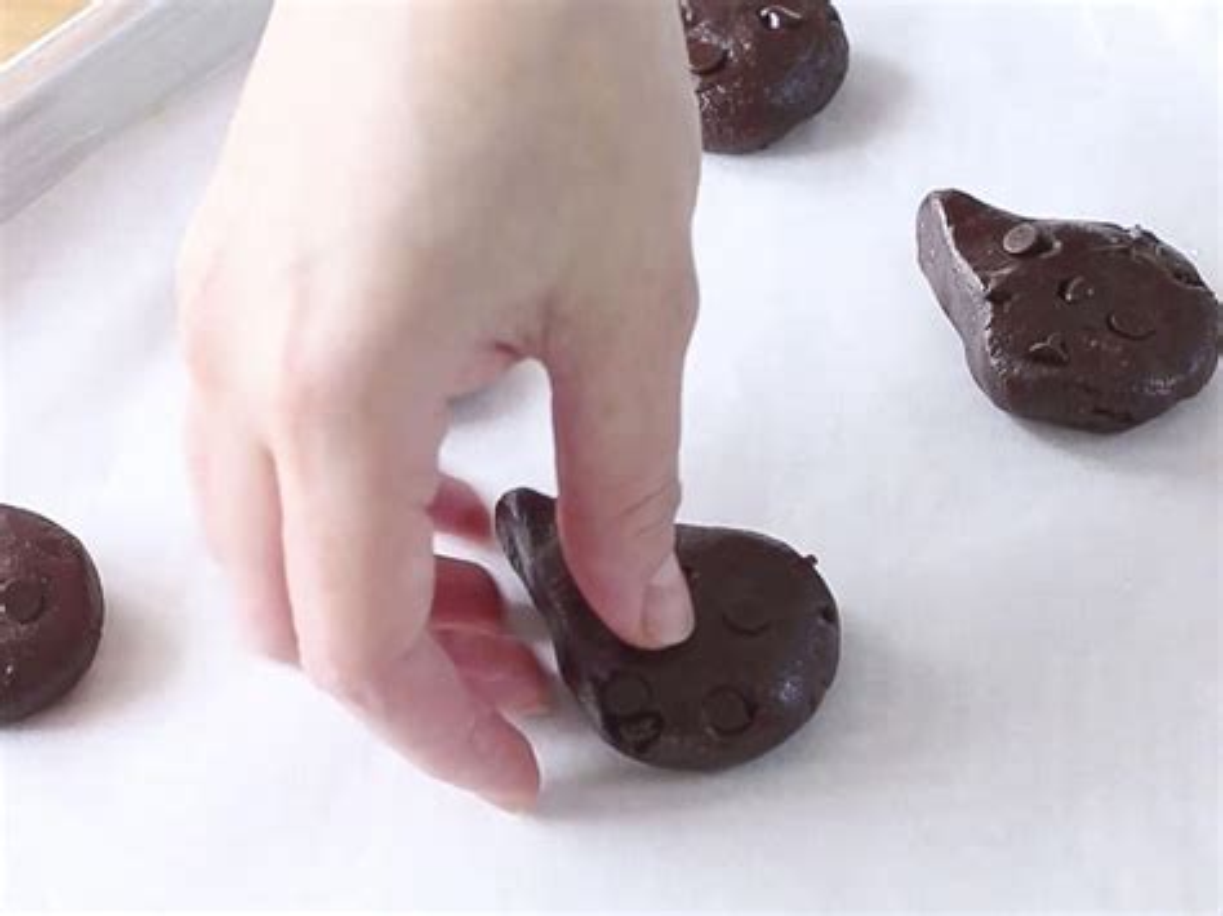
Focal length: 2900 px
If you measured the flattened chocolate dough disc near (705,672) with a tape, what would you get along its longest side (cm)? It's 6.3 cm long.
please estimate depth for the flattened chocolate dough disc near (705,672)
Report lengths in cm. Roughly 51.3 cm from the viewpoint.
